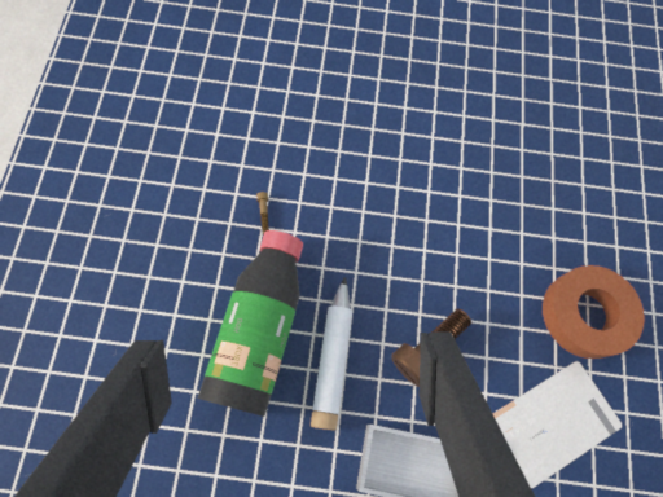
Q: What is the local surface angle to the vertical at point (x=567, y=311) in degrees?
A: 90°.
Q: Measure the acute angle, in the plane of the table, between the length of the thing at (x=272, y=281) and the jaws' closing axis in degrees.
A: 74°.
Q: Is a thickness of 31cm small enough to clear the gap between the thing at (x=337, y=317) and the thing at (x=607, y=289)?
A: No.
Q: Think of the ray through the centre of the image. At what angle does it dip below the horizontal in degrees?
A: 71°.
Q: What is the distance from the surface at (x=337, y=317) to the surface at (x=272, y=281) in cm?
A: 6cm.
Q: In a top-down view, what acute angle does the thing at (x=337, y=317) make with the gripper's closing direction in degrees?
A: 80°.
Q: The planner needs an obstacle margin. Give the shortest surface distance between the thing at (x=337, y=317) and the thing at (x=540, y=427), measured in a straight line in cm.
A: 11cm.
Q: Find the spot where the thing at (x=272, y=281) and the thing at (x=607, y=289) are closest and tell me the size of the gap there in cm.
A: 19cm.
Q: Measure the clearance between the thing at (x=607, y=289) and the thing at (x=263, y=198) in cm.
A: 22cm.
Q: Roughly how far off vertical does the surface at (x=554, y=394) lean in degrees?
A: 90°.
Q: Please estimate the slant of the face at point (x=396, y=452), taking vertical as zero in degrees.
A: 90°.
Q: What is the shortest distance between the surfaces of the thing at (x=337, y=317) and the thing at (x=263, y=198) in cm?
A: 7cm.
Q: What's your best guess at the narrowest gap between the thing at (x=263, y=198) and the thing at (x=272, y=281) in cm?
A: 1cm.
